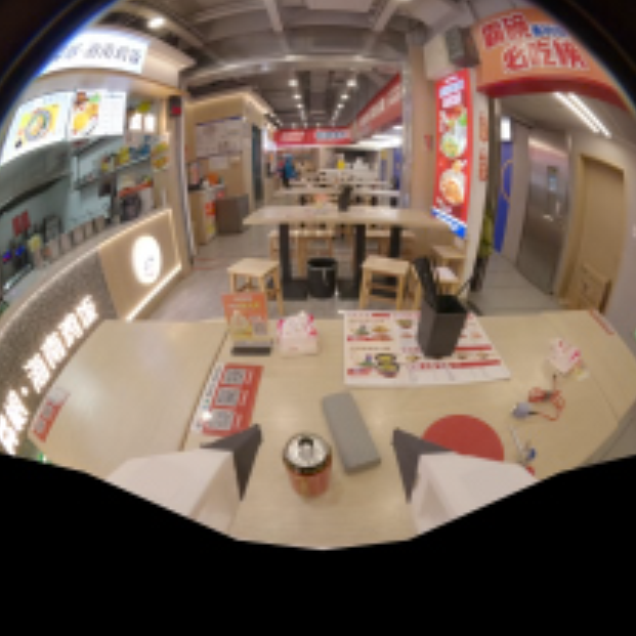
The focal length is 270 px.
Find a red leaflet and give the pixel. [225, 400]
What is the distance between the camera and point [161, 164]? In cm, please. 212.7 centimetres
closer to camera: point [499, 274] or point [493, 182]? point [493, 182]
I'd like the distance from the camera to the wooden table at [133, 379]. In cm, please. 54.0 centimetres
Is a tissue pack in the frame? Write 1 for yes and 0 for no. 1
